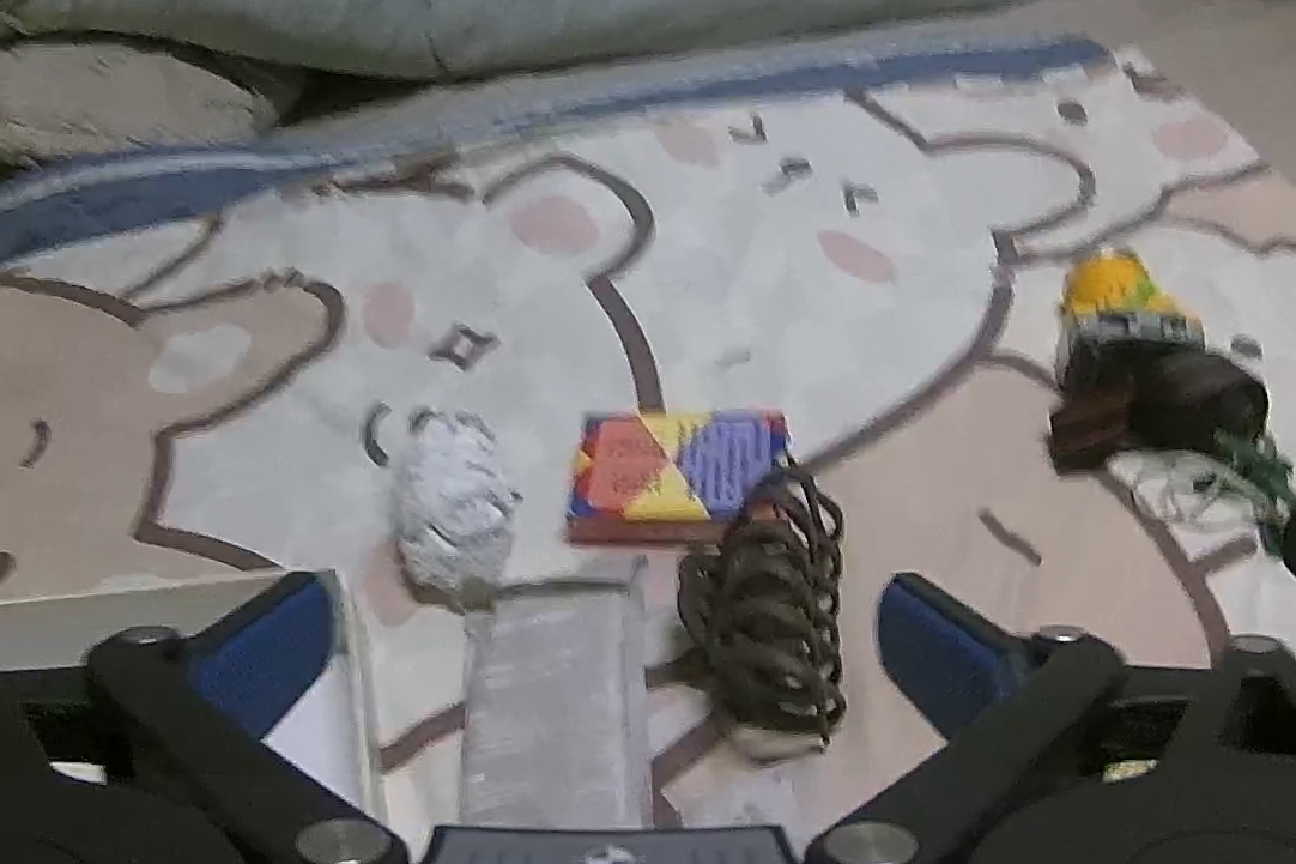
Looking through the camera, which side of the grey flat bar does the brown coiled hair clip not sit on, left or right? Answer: left
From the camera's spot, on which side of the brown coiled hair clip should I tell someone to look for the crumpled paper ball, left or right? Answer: left
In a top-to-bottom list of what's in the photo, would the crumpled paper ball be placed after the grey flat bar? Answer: no
